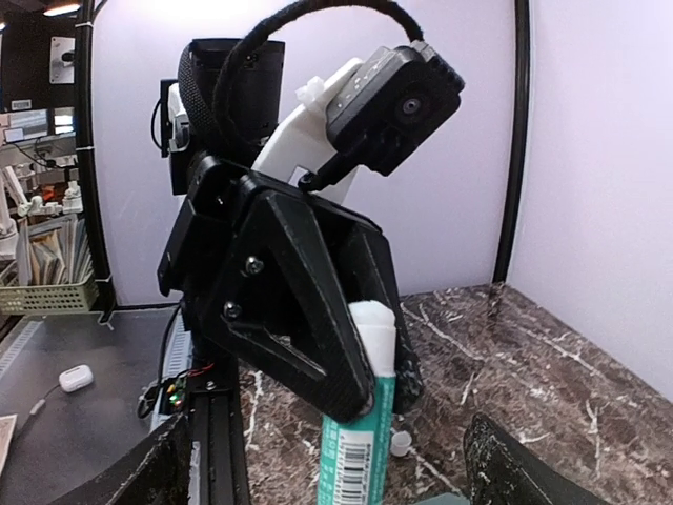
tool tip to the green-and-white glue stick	14 millimeters.
